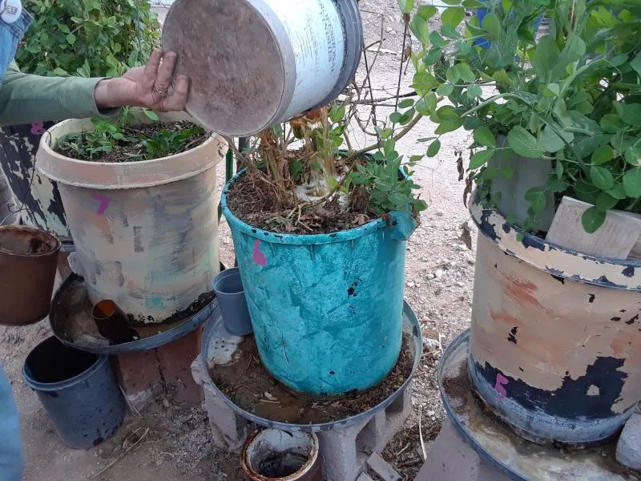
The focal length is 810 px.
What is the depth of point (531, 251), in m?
1.265
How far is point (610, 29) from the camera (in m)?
1.151
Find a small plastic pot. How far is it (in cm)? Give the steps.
Position in the image: (233, 302)
Opposite edges: (225, 270), (241, 335)
Span in the image = sqrt((241 - 225)^2 + (335 - 270)^2) = 67 px
Actual span: about 14.8 cm
Depth = focal length * actual span / span in the image = 810 * 14.8 / 67 = 178.9 cm
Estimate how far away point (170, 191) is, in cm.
175.8
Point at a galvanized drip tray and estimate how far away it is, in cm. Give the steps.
Position in the image: (289, 405)
Opposite edges: (212, 381), (406, 387)
Span in the image = sqrt((406 - 212)^2 + (387 - 381)^2) = 194 px
Actual span: about 40.2 cm
Depth = focal length * actual span / span in the image = 810 * 40.2 / 194 = 167.8 cm
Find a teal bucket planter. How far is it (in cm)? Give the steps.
Position in the image: (325, 301)
Opposite edges: (237, 175), (381, 379)
Span in the image = sqrt((381 - 237)^2 + (379 - 175)^2) = 250 px
Actual span: about 47.4 cm
Depth = focal length * actual span / span in the image = 810 * 47.4 / 250 = 153.6 cm
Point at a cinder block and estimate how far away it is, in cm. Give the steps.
Position in the image: (222, 416)
Opposite edges: (192, 363), (240, 450)
Span in the image = sqrt((240 - 192)^2 + (450 - 363)^2) = 99 px
Actual span: about 22.1 cm
Depth = focal length * actual span / span in the image = 810 * 22.1 / 99 = 180.8 cm
